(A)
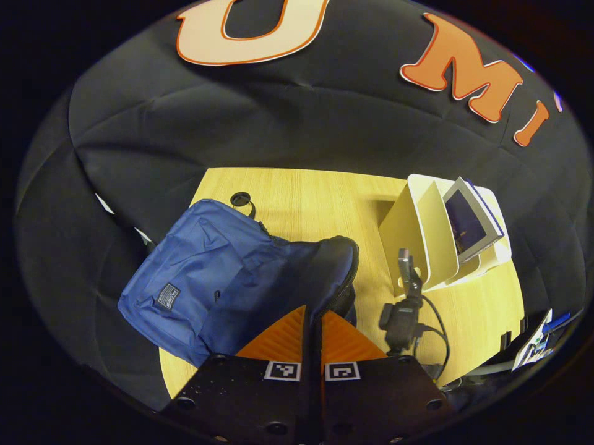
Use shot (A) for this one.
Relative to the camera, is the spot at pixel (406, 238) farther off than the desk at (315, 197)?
nope

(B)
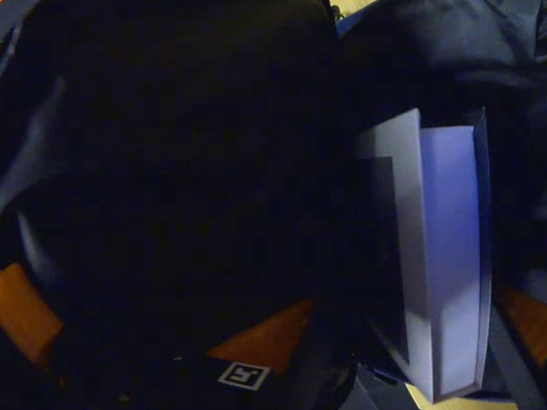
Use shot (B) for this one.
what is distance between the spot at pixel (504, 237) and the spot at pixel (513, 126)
7.5 centimeters

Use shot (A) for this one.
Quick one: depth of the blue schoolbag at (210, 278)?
29.6 centimeters

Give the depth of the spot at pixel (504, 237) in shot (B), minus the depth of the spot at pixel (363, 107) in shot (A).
-22.1 centimeters

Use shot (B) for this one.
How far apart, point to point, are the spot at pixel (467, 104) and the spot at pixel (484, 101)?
1.2 centimeters

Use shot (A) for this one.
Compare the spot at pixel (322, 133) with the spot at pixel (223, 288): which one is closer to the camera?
the spot at pixel (223, 288)

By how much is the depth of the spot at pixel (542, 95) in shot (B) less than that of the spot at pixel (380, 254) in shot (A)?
36.0 centimeters

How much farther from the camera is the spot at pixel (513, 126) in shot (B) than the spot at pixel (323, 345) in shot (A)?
3.7 centimeters

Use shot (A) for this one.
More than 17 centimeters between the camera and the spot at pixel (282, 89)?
yep

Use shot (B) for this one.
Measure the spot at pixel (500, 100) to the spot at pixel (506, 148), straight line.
3.2 centimeters

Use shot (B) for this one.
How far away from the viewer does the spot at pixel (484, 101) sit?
13.5 centimeters

